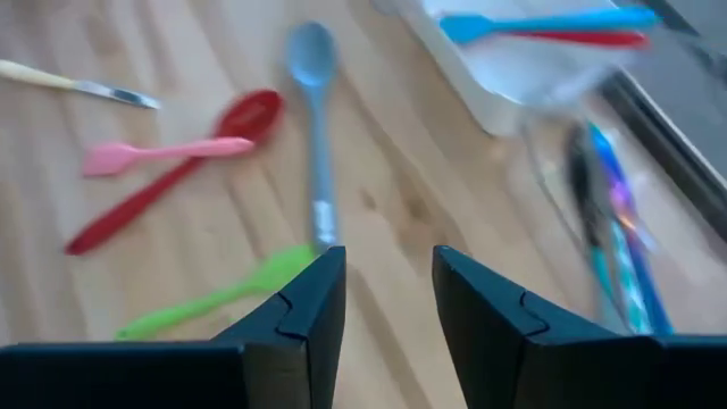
Quick check: fingertips to the blue-handled utensil at 466,27, along the approach axis, how far (m)? Leave out the unit. -> 0.341
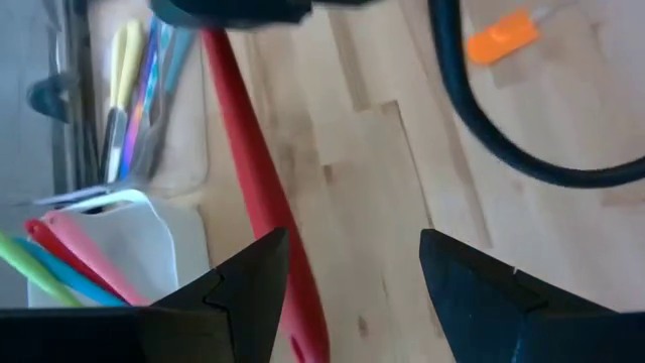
Quick check: fingertips to the red utensil at 38,232, along the approach axis, how far (m)? Leave out the unit. -> 0.163
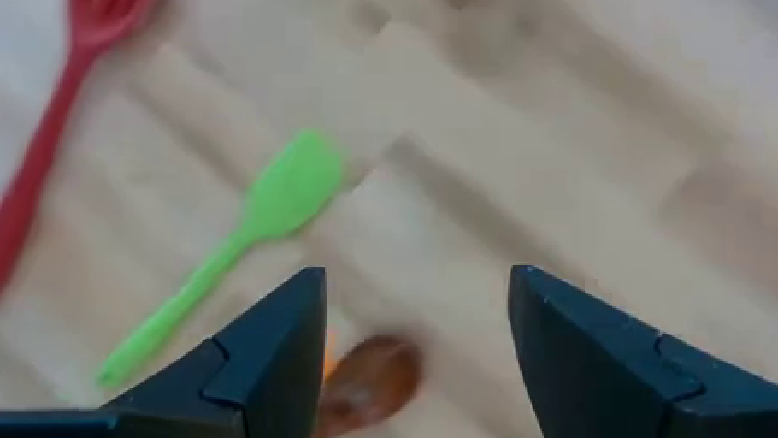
Quick check: fingertips to the brown wooden spoon, along the approach axis, how far (m)? Leave out the unit. -> 0.149
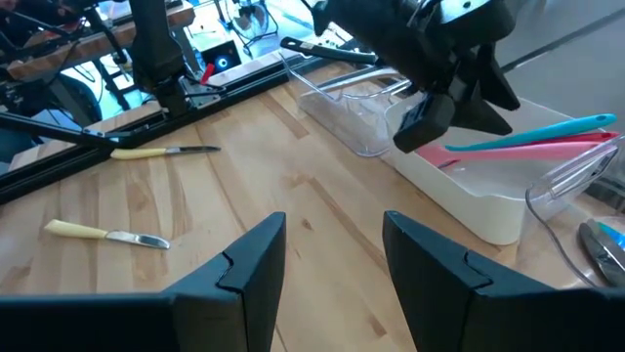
Quick check: fingertips to the teal utensil at 582,125, along the approach axis, how far (m)? Leave out the unit. -> 0.206
